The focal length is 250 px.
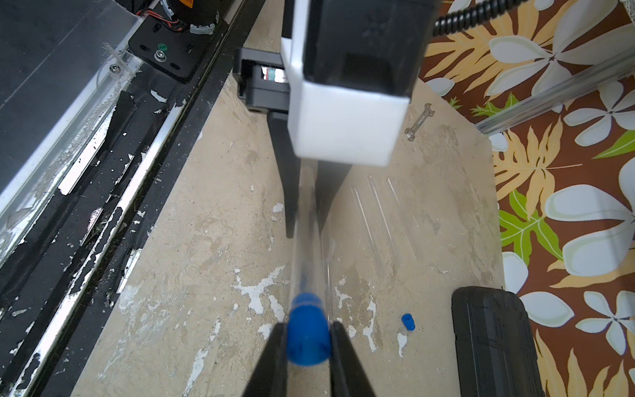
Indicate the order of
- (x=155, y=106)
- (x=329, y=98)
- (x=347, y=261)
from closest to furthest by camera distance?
(x=329, y=98)
(x=155, y=106)
(x=347, y=261)

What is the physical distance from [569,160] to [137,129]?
850mm

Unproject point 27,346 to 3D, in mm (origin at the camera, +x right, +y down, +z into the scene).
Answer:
(-235, 112, 192)

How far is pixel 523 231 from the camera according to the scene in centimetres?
62.6

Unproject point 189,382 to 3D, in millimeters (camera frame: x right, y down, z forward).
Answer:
(-128, 170, 243)

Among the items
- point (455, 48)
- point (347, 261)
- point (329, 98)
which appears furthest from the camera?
point (455, 48)

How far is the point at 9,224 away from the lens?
0.201 meters

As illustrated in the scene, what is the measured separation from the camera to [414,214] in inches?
19.34

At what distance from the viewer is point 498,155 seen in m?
0.747

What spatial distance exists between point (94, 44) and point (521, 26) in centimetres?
77.1

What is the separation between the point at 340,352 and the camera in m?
0.079

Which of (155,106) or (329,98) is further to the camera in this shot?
(155,106)

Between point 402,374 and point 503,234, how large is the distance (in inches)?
18.58

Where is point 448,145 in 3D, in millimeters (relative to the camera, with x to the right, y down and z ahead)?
(319, -123, 627)

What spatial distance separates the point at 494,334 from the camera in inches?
16.33

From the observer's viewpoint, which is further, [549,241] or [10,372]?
[549,241]

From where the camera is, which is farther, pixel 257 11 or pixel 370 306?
pixel 257 11

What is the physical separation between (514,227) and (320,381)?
0.609 meters

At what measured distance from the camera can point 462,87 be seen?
0.703 m

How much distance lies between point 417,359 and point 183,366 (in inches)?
13.40

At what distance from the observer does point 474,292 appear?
1.478 ft

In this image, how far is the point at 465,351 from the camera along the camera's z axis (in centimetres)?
43.6

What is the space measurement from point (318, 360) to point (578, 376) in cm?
65.6
